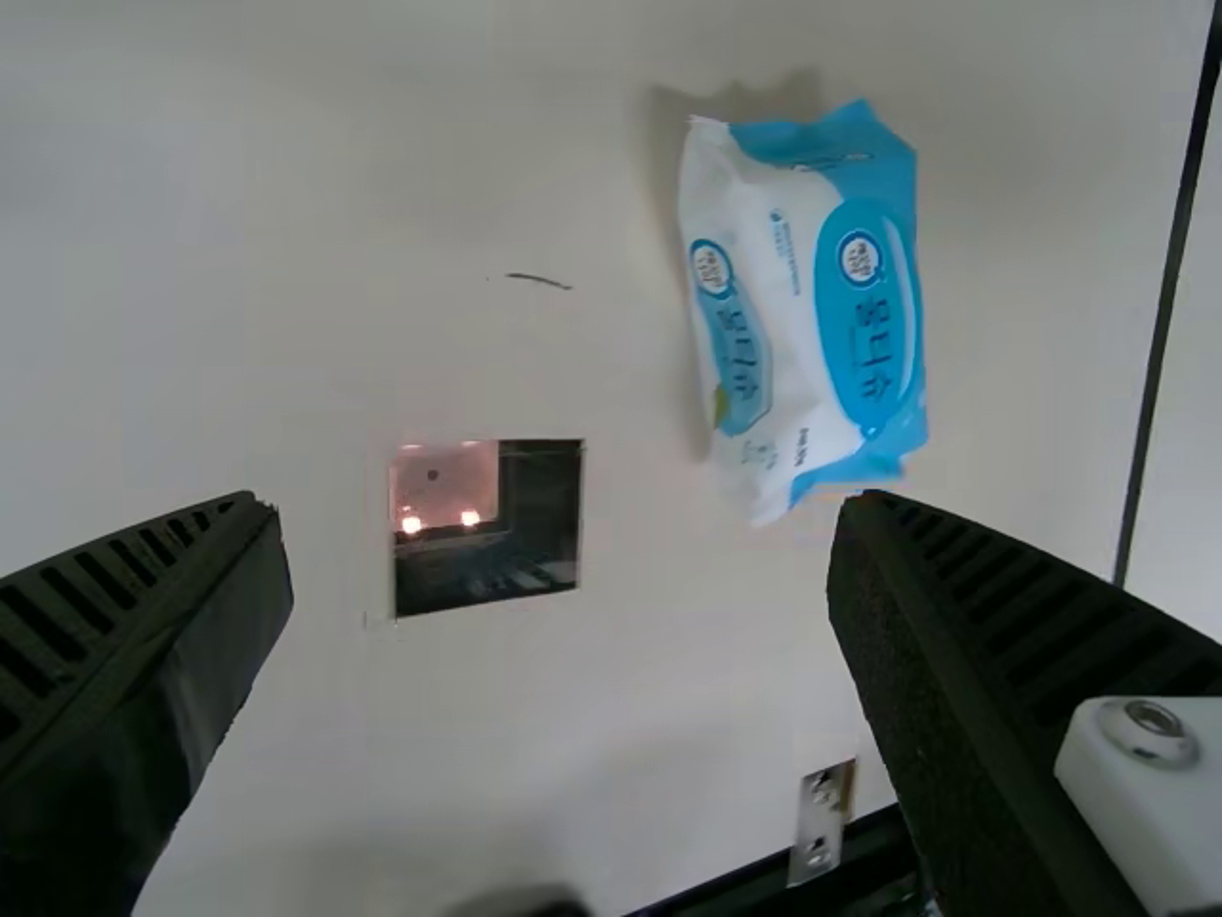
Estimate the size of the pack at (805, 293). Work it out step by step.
Physical size ≈ 13.0 cm
Opposite edges: (790, 123), (824, 486)
Apparent size = √((824 - 790)² + (486 - 123)²) = 365 px
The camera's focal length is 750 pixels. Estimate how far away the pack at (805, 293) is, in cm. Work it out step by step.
Distance from the camera = focal length × physical size / apparent size = 750 × 13.0 / 365 = 26.7 cm
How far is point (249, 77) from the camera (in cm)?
20.2
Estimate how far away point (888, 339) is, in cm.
25.3
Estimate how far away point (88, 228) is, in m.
0.19
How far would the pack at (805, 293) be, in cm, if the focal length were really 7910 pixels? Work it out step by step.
Distance from the camera = focal length × physical size / apparent size = 7910 × 13.0 / 365 = 281.7 cm
